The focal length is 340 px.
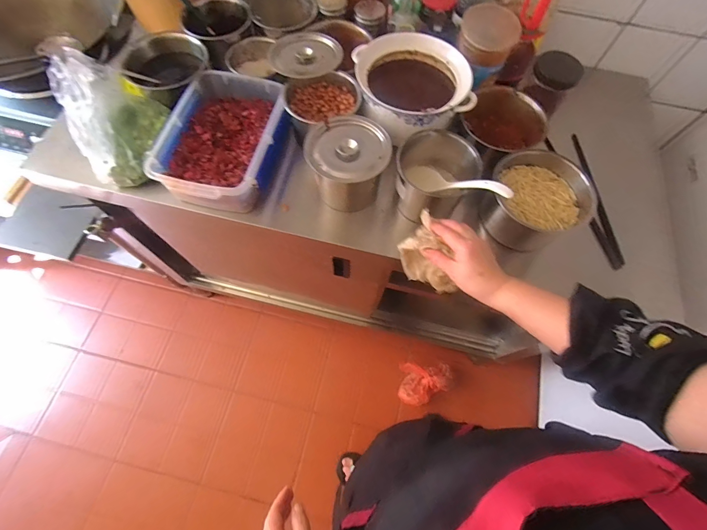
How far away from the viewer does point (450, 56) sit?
0.597m

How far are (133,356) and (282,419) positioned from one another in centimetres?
57.6

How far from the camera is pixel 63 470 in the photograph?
1.040 m

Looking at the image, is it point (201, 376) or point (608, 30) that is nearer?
point (608, 30)

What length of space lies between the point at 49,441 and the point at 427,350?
1.271m

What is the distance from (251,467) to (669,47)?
4.964ft

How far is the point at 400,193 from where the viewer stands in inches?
22.31

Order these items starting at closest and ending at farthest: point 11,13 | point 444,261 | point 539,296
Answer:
point 539,296 → point 444,261 → point 11,13

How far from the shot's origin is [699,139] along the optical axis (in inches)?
30.99

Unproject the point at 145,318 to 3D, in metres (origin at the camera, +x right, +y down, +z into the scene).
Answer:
(-0.764, 0.196, 1.237)

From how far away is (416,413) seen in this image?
112.1cm

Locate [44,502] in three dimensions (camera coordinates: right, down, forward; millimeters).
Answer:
(-918, 705, 1001)

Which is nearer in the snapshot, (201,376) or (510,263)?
(510,263)

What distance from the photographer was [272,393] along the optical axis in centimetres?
119.4

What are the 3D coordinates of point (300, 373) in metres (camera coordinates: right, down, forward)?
(-0.193, 0.395, 1.227)

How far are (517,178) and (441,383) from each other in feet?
2.579

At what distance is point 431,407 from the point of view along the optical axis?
3.683 ft

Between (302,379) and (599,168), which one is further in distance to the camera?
(302,379)

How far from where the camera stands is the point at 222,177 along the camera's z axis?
561mm

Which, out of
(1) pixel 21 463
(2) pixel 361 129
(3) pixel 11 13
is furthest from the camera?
(1) pixel 21 463

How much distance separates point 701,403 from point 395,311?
83.0 centimetres

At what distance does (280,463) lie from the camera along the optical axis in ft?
3.616

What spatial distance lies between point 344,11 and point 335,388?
3.551 feet
